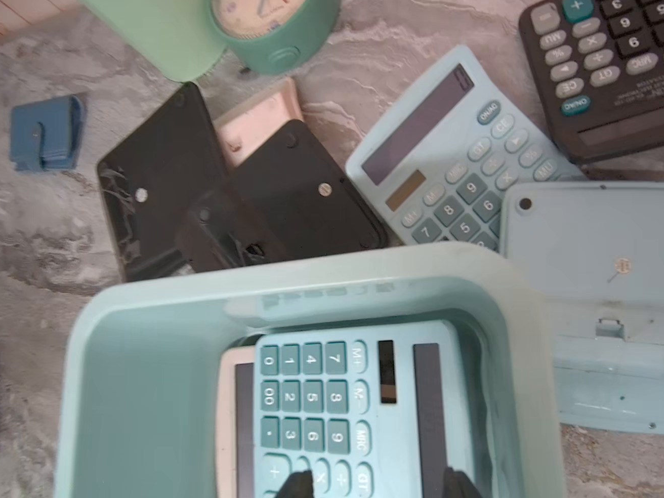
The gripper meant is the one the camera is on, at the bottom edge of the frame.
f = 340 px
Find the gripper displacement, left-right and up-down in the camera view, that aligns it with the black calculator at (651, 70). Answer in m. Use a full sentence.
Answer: Depth aside, aligning with the black calculator at (651, 70) needs a move of 0.176m to the right and 0.112m up.
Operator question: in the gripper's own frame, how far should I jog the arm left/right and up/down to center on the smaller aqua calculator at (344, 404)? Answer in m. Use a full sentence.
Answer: The alignment correction needed for the smaller aqua calculator at (344, 404) in the tool frame is 0.022m to the left and 0.054m down.
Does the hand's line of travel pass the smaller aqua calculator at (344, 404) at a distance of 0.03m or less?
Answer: no
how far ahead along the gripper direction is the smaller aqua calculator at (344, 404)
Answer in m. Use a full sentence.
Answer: In the gripper's forward direction, the gap from the tips to the smaller aqua calculator at (344, 404) measures 0.089m.
